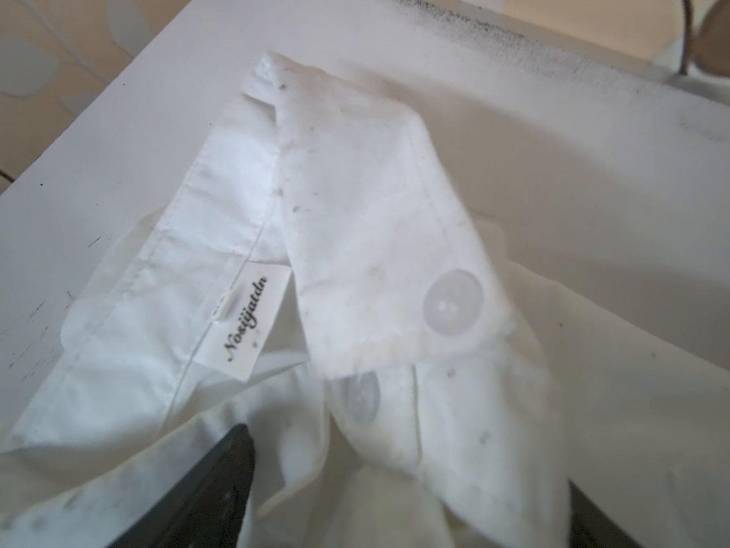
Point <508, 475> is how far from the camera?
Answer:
2.7 inches
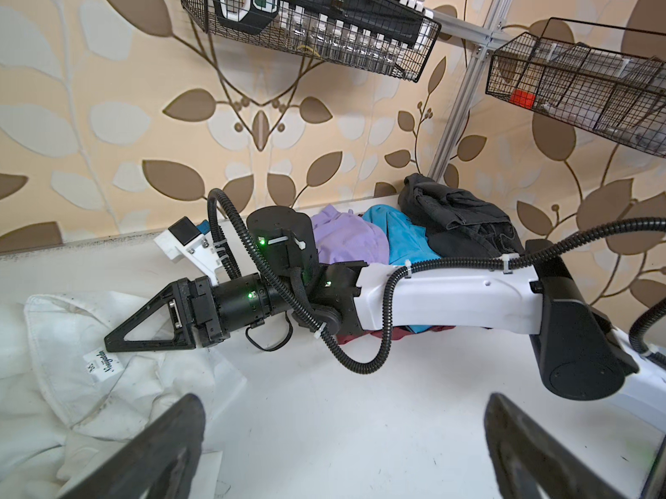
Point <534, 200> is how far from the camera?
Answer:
27.9 inches
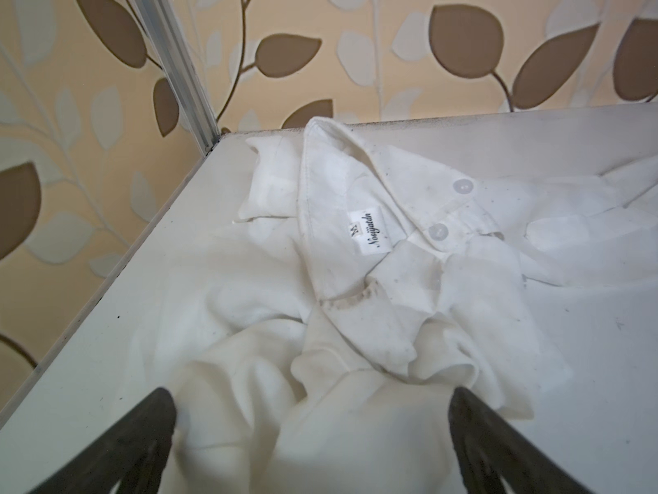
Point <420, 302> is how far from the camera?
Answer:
6.4 inches
